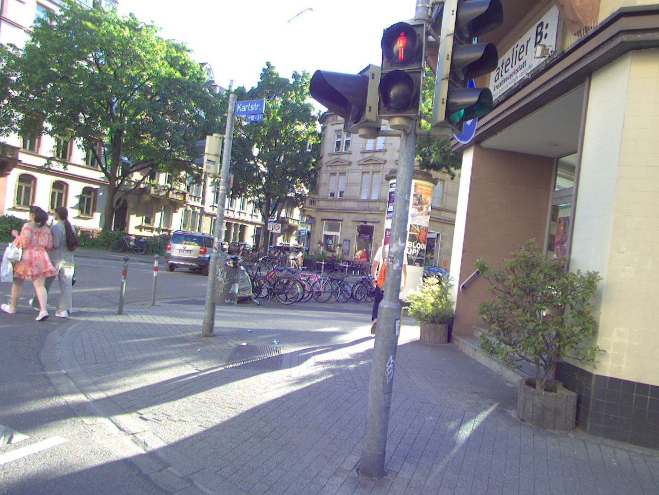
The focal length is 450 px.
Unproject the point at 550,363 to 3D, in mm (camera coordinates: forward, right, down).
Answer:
(4237, 2115, 1063)

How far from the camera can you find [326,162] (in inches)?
1497

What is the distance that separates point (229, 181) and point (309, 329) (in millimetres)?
2942

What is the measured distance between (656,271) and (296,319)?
6777 mm

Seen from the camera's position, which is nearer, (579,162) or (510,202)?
(579,162)

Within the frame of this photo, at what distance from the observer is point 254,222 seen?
58.5 meters

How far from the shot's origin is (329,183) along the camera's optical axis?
1481 inches

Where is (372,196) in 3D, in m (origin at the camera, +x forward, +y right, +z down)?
(34.55, 3.29, -3.72)

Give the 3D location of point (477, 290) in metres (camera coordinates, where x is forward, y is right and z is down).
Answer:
(7.23, 2.40, 0.68)

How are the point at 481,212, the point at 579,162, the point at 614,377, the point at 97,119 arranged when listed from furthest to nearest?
the point at 97,119
the point at 481,212
the point at 579,162
the point at 614,377

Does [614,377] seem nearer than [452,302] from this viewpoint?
Yes

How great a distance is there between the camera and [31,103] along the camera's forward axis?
78.1 feet

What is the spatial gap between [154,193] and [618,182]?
140ft

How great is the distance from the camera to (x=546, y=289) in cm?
397

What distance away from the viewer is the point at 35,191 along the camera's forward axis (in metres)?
33.7

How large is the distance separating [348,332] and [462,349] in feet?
6.86

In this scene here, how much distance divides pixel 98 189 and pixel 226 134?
35988 mm

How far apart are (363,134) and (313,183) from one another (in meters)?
43.3

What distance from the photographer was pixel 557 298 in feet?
13.8

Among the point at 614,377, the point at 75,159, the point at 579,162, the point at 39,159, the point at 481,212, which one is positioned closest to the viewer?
the point at 614,377

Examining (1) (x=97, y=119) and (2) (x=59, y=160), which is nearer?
(1) (x=97, y=119)

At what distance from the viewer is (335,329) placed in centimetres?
827

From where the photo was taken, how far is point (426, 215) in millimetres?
13932
